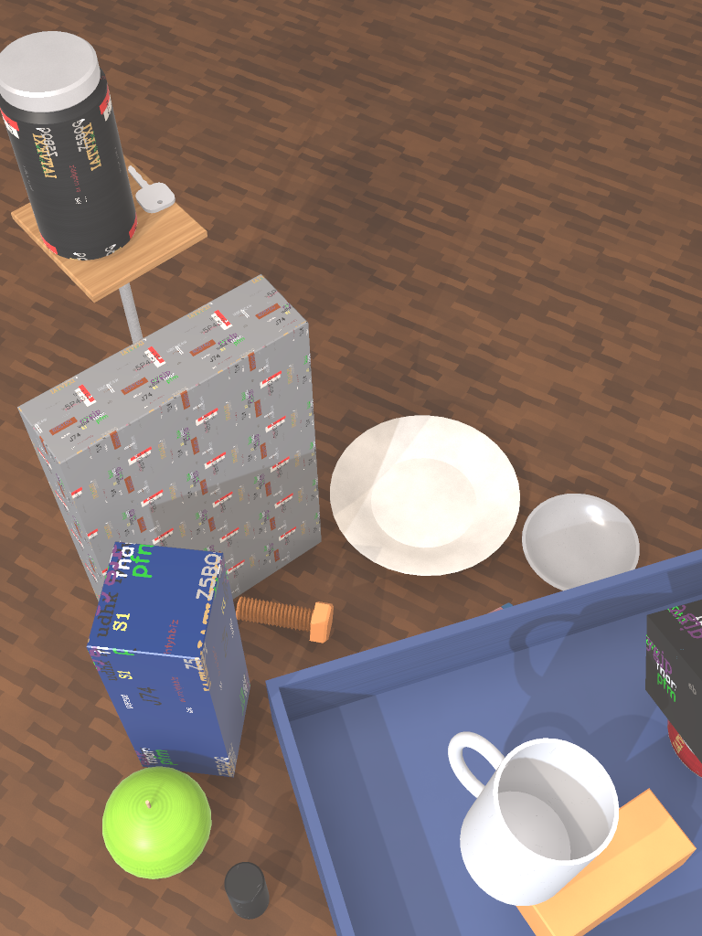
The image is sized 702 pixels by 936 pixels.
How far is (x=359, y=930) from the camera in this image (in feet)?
2.694

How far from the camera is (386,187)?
1245mm

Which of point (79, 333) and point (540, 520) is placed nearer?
point (540, 520)

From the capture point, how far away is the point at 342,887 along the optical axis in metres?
0.838

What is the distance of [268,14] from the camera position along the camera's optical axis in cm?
141.6

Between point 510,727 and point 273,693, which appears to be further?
point 510,727

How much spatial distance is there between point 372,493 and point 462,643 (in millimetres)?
188

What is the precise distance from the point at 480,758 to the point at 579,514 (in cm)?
23.8

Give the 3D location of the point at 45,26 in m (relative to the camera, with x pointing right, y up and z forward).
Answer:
(-0.372, 0.537, 1.406)

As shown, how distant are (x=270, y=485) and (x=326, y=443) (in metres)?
0.189

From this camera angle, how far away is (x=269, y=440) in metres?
0.832

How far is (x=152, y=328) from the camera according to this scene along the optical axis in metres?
1.138

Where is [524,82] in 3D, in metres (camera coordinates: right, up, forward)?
(0.201, 0.447, 1.340)

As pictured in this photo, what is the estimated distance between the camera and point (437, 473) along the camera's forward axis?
1035mm

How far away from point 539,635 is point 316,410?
0.304 meters

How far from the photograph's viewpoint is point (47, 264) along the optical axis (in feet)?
3.893

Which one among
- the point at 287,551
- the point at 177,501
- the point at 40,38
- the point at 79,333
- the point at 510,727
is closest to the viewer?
the point at 40,38
